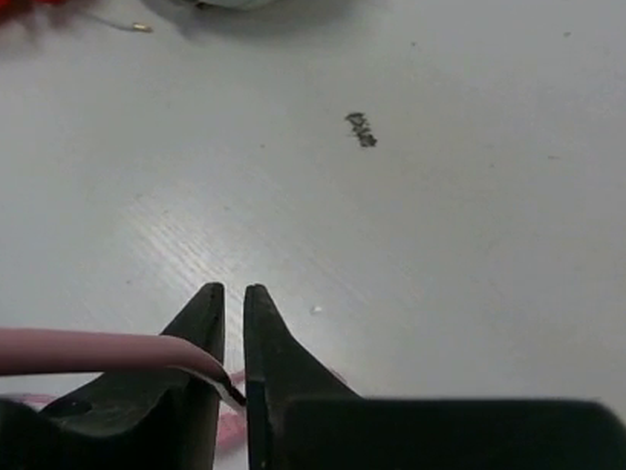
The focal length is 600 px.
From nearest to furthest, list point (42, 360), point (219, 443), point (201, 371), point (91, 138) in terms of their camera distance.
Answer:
point (42, 360) < point (201, 371) < point (219, 443) < point (91, 138)

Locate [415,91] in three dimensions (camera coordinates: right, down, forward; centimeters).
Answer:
(6.6, -9.4, 39.9)

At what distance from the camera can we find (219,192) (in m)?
0.385

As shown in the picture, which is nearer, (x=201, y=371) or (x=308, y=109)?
(x=201, y=371)

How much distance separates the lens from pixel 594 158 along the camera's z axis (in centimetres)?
36.9

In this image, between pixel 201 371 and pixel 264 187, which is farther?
pixel 264 187

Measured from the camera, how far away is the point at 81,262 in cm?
37.5

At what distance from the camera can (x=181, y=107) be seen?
41.3 centimetres

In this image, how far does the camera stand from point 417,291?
0.349m

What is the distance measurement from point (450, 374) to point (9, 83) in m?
0.376

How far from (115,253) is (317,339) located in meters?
0.141

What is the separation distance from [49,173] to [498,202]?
0.295 metres

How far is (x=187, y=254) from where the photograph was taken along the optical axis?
0.371 metres

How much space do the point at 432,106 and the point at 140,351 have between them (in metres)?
0.338

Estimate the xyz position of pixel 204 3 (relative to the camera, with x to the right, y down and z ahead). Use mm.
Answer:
(-83, -175, 445)

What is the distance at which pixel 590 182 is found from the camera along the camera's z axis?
0.364 meters

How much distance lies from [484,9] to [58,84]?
310 mm

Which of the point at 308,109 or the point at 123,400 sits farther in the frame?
the point at 308,109

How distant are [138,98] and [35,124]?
3.11 inches

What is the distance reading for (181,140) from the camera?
0.403 meters

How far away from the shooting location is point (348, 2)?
0.433 meters

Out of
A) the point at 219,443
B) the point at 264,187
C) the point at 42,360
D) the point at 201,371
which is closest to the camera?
the point at 42,360

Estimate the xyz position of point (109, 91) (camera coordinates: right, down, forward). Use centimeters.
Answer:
(-14.9, -10.5, 42.5)
